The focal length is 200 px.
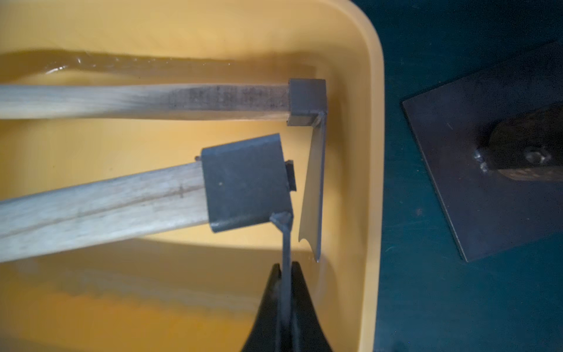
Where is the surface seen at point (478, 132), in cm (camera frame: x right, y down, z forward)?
(17.3, -2.9, 17.2)

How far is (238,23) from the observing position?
15.1cm

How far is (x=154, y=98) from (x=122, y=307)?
16.6 cm

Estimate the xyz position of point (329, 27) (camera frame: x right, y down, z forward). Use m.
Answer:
(0.034, -0.092, 0.138)

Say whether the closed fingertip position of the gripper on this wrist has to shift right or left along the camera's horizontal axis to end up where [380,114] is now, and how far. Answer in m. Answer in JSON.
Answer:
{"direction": "right", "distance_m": 0.055}

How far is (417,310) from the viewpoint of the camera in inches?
6.80

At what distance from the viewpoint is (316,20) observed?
0.452 feet

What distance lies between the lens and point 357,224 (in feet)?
0.422

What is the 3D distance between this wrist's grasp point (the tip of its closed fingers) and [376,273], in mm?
53

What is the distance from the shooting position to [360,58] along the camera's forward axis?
131 mm

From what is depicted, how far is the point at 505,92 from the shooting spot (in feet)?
0.563

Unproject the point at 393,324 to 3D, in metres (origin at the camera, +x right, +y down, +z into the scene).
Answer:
(0.099, 0.129, 0.174)

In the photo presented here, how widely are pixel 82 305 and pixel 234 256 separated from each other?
0.423ft

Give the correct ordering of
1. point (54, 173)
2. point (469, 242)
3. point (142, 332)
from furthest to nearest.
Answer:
1. point (54, 173)
2. point (469, 242)
3. point (142, 332)

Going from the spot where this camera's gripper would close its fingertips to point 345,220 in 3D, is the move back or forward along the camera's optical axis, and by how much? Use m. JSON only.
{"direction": "forward", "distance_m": 0.054}

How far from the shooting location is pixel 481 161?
0.172 metres

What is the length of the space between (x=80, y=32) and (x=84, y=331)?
232 mm

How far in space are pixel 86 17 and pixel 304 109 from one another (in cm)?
19.6

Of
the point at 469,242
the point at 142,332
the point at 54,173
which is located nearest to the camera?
the point at 142,332

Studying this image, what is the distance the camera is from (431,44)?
18.2 cm

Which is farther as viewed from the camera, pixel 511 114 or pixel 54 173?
pixel 54 173

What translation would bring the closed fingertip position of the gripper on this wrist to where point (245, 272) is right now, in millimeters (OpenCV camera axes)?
(-39, 41, 92)

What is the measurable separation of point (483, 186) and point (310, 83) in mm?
171

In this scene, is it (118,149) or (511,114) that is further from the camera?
(118,149)

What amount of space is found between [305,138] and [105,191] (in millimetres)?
147

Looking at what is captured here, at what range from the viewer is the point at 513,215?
0.167 meters

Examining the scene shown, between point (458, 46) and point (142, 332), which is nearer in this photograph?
point (142, 332)
